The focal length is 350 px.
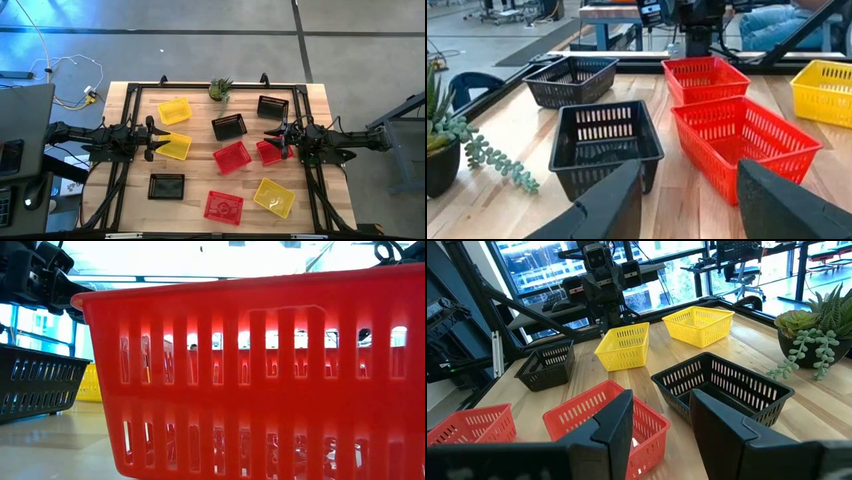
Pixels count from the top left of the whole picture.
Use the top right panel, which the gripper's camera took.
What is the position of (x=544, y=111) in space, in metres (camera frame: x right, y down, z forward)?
(-0.157, -0.014, 0.584)

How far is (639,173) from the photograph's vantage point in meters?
0.095

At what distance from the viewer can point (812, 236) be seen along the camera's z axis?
6.2 centimetres

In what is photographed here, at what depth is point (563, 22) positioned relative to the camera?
4296mm

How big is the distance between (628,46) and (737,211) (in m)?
2.002

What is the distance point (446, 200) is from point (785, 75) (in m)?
0.621

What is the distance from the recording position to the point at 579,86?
0.553 m

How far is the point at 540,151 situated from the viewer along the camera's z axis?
1.539 ft

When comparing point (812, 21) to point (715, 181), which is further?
point (812, 21)

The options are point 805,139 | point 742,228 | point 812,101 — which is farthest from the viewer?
point 812,101

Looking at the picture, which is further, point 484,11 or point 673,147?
point 484,11

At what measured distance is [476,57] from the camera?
3221 millimetres

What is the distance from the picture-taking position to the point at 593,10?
1659 mm

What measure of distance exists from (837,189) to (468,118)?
529mm

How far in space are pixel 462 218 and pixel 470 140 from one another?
9.5 centimetres

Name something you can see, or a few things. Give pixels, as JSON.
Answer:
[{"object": "table", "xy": [639, 201]}]

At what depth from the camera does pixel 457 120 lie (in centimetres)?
41.2

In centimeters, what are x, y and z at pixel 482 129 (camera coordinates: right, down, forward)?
(-23.8, 1.4, 53.7)
